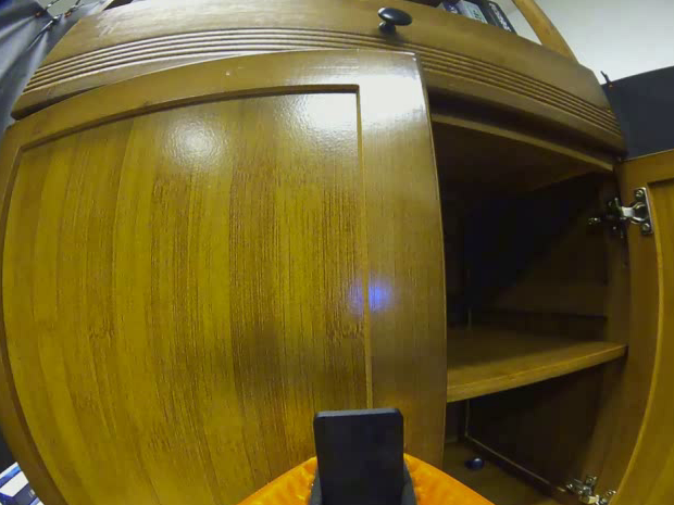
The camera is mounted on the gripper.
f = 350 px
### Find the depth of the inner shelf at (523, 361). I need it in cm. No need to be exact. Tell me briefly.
The camera sees the inner shelf at (523, 361) at a depth of 25 centimetres.

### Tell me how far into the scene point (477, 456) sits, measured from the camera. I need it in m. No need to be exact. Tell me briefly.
From where the picture was taken, point (477, 456) is about 0.47 metres away.

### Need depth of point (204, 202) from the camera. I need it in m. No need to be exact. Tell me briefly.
Measured from the camera, point (204, 202) is 0.15 metres away.

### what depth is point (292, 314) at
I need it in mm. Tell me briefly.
Seen from the camera, point (292, 314) lies at a depth of 147 millimetres.

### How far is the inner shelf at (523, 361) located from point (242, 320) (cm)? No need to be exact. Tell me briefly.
Measured in 3D, the distance from the inner shelf at (523, 361) to point (242, 320) is 24 centimetres.

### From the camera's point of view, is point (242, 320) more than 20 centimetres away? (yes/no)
no

